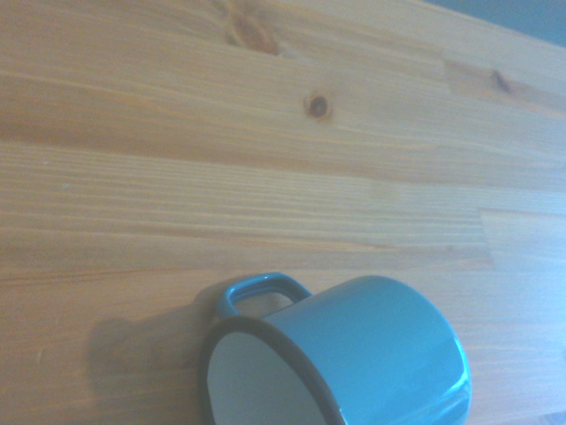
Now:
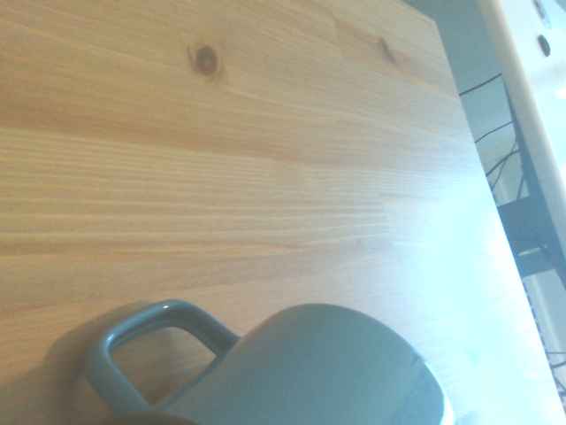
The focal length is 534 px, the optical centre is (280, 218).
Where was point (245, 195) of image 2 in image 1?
[342, 205]
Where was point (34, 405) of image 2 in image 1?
[185, 326]
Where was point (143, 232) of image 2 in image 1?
[261, 228]
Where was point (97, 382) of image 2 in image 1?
[220, 314]
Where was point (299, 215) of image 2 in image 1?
[390, 223]
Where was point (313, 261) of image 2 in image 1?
[401, 260]
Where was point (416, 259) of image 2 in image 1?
[515, 268]
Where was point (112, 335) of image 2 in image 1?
[233, 288]
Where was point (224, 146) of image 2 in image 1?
[327, 169]
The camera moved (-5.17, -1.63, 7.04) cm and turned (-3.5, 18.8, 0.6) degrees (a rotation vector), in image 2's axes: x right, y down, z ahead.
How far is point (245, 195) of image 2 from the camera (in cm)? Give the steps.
In image 1: (342, 205)
Lens distortion: small
Without the rotation = (342, 205) rotated by (3.5, -18.8, -0.6) degrees = (164, 172)
Disparity in x = 164 − 245 = -81 px
Pixels from centre = 164 − 280 = -116 px
Depth = (focal length × move right − pixels from centre × move ahead) / disparity = (534 × (-5.17) − (-116) × 7.04) / (-81) = (-2760.78 − (-816.64)) / (-81) = -1944.14 / (-81) = 24.0 cm
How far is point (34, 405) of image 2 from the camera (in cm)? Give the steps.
In image 1: (185, 326)
Lens distortion: small
Without the rotation = (185, 326) rotated by (3.5, -18.8, -0.6) degrees = (-11, 305)
Disparity in y = 305 − 405 = -100 px
Pixels from centre = 305 − 218 = 87 px
Depth = (focal length × move down − pixels from centre × move ahead) / disparity = (534 × (-1.63) − 87 × 7.04) / (-100) = (-870.42 − 612.48) / (-100) = -1482.9 / (-100) = 14.8 cm
